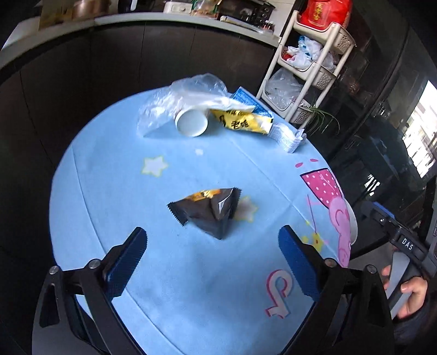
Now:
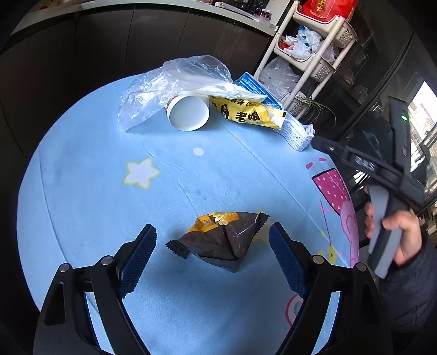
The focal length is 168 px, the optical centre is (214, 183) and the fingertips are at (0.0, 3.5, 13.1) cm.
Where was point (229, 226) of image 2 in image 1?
[213, 199]
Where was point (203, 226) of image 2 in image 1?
[195, 198]
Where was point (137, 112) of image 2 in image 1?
[152, 121]
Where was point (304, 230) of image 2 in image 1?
[287, 217]
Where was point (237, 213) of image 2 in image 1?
[220, 189]
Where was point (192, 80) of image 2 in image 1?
[194, 97]
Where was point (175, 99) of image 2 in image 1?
[181, 112]
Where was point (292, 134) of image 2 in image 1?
[282, 138]
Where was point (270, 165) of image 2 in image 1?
[260, 163]
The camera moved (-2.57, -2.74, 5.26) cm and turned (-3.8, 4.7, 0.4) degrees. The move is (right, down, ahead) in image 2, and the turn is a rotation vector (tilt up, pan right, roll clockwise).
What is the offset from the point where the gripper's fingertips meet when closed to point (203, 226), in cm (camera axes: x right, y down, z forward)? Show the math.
Same point in image 1: (195, 198)
Lens distortion: small
Without the rotation = (195, 198) rotated by (3.8, -4.7, -0.4) degrees = (181, 187)
Parallax in y = 187 − 226 = -39 px
Pixels from centre = 187 − 183 = 4 px
Depth = (focal length × move down − pixels from centre × move ahead) ÷ parallax = (168 × (-2.74) − 4 × 5.26) ÷ (-39) = (-460.32 − 21.04) ÷ (-39) = -481.36 ÷ (-39) = 12.3 cm
Right of the camera = (x − centre x) × depth ÷ focal length = (203 − 214) × 12.3 ÷ 168 = -0.8 cm
Down from the camera = (y − centre y) × depth ÷ focal length = (226 − 183) × 12.3 ÷ 168 = 3.1 cm
From the fingertips = (right, down, depth) − fingertips = (-0.8, 3.1, 12.3) − (0.0, 3.5, 13.1) = (-0.8, -0.4, -0.8) cm
Would the fingertips close on that exact spot? yes
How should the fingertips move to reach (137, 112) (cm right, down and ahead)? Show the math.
Same point in image 1: (152, 121)
Lens distortion: too large to triangulate
Estimated depth ≈ 15.9 cm
Right of the camera ≈ -8.5 cm
Down from the camera ≈ -7.8 cm
From the fingertips = (right, down, depth) − fingertips = (-8.5, -7.8, 15.9) − (0.0, 3.5, 13.1) = (-8.5, -11.3, 2.8) cm
Would the fingertips close on that exact spot? no
